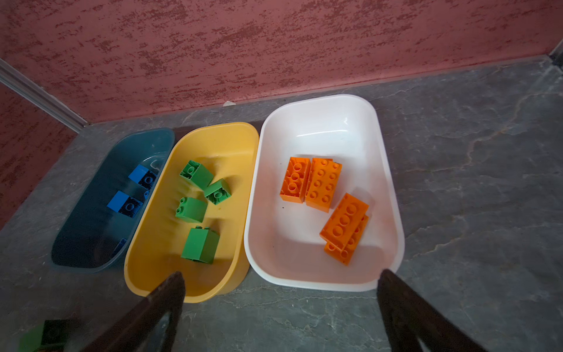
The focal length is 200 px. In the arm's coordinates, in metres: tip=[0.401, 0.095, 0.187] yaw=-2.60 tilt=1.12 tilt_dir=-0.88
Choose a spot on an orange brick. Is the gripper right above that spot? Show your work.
Orange brick: pixel (337, 232)
Going straight down, the gripper lands at: (320, 306)
Error right in the image ≈ 0.034 m
Error up in the image ≈ 0.070 m
Image right, in the arm's axes = (cos(yaw), sin(yaw)) = (cos(-2.60), sin(-2.60)) = (-0.857, -0.516)
Image up, in the arm's axes = (-sin(yaw), cos(yaw)) = (0.516, -0.857)
Move = error right * image right + error up * image up = 0.034 * (-0.857, -0.516) + 0.070 * (0.516, -0.857) = (0.007, -0.078) m
New position = tip + move = (0.401, 0.095) + (0.007, -0.078) = (0.408, 0.017) m
Distance to move = sqrt(0.007^2 + (-0.078)^2) = 0.078 m
Lined up (within 0.02 m)? 0.078 >= 0.02, so no
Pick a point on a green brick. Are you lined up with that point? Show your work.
Green brick: pixel (200, 247)
Going straight down, the gripper lands at: (320, 306)
Error right in the image ≈ -0.149 m
Error up in the image ≈ 0.065 m
Image right, in the arm's axes = (cos(yaw), sin(yaw)) = (cos(-2.60), sin(-2.60)) = (-0.857, -0.516)
Image up, in the arm's axes = (-sin(yaw), cos(yaw)) = (0.516, -0.857)
Move = error right * image right + error up * image up = -0.149 * (-0.857, -0.516) + 0.065 * (0.516, -0.857) = (0.161, 0.021) m
New position = tip + move = (0.401, 0.095) + (0.161, 0.021) = (0.562, 0.116) m
Distance to move = sqrt(0.161^2 + 0.021^2) = 0.162 m
Lined up (within 0.02 m)? 0.162 >= 0.02, so no
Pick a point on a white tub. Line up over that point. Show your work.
White tub: pixel (329, 126)
Going straight down, the gripper lands at: (320, 306)
Error right in the image ≈ 0.049 m
Error up in the image ≈ 0.237 m
Image right, in the arm's axes = (cos(yaw), sin(yaw)) = (cos(-2.60), sin(-2.60)) = (-0.857, -0.516)
Image up, in the arm's axes = (-sin(yaw), cos(yaw)) = (0.516, -0.857)
Move = error right * image right + error up * image up = 0.049 * (-0.857, -0.516) + 0.237 * (0.516, -0.857) = (0.080, -0.228) m
New position = tip + move = (0.401, 0.095) + (0.080, -0.228) = (0.481, -0.133) m
Distance to move = sqrt(0.080^2 + (-0.228)^2) = 0.242 m
Lined up to begin with (within 0.02 m)? 0.242 >= 0.02, so no
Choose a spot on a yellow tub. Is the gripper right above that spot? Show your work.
Yellow tub: pixel (221, 145)
Going straight down, the gripper lands at: (320, 306)
Error right in the image ≈ -0.149 m
Error up in the image ≈ 0.241 m
Image right, in the arm's axes = (cos(yaw), sin(yaw)) = (cos(-2.60), sin(-2.60)) = (-0.857, -0.516)
Image up, in the arm's axes = (-sin(yaw), cos(yaw)) = (0.516, -0.857)
Move = error right * image right + error up * image up = -0.149 * (-0.857, -0.516) + 0.241 * (0.516, -0.857) = (0.252, -0.130) m
New position = tip + move = (0.401, 0.095) + (0.252, -0.130) = (0.653, -0.035) m
Distance to move = sqrt(0.252^2 + (-0.130)^2) = 0.284 m
Lined up (within 0.02 m)? 0.284 >= 0.02, so no
